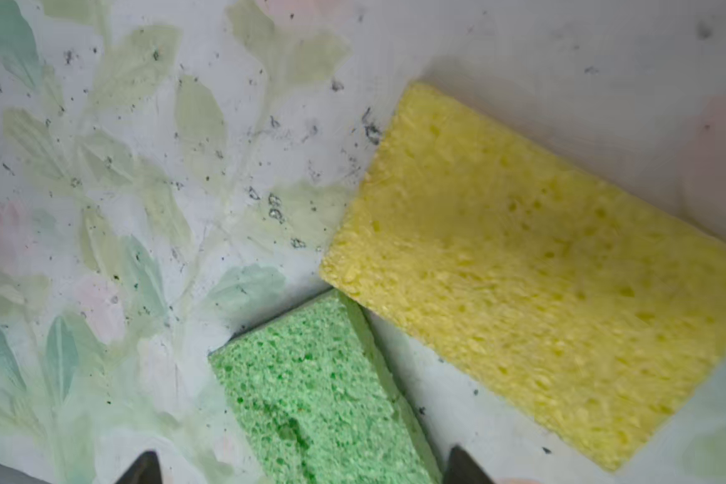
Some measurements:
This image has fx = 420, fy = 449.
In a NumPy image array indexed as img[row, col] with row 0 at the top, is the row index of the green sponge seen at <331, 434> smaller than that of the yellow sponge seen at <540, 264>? No
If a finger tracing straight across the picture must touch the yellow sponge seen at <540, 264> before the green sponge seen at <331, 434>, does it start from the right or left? Right
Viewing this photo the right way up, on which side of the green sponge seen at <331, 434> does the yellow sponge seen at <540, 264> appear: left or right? Right
